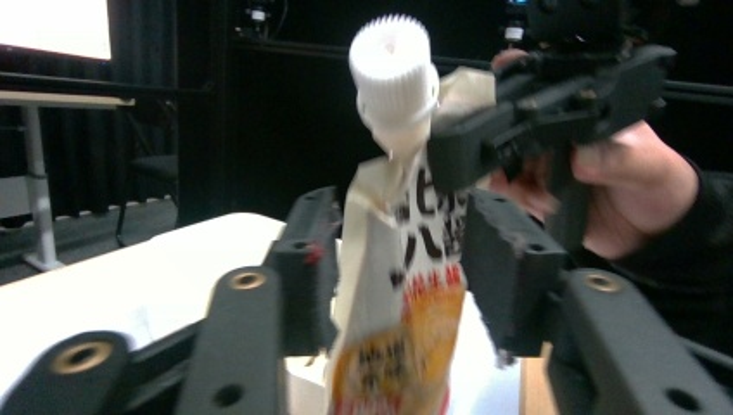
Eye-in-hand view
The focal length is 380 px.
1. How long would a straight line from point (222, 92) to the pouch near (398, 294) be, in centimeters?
around 127.9 cm
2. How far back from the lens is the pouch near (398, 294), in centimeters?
around 13.8 cm
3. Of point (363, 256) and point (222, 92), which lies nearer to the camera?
point (363, 256)
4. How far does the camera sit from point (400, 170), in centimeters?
around 13.2 cm
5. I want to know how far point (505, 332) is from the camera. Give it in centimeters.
around 8.0 cm
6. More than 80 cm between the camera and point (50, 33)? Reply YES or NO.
YES
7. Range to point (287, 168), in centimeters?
around 126.9 cm
